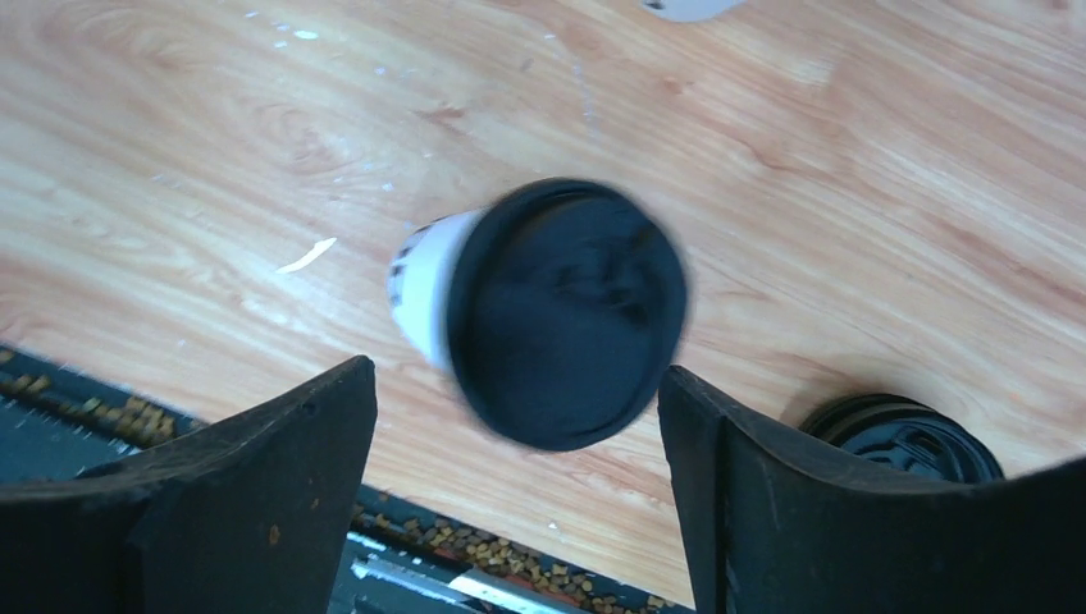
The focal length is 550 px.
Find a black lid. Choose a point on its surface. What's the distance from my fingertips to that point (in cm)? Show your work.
Where the fingertips would meet: at (515, 370), depth ≈ 14.9 cm
Black lid: at (567, 288), depth ≈ 16.3 cm
Ahead = object depth - fingertip depth = 16.3 - 14.9 = 1.4 cm
Right of the fingertips ≈ 1.5 cm
Down from the fingertips ≈ -2.3 cm
Total distance = sqrt(ahead^2 + right^2 + down^2) = sqrt(1.4^2 + 1.5^2 + (-2.3)^2) = 3.1 cm
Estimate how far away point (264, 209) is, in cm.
27.8
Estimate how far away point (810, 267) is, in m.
0.28
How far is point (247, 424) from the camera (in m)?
0.10
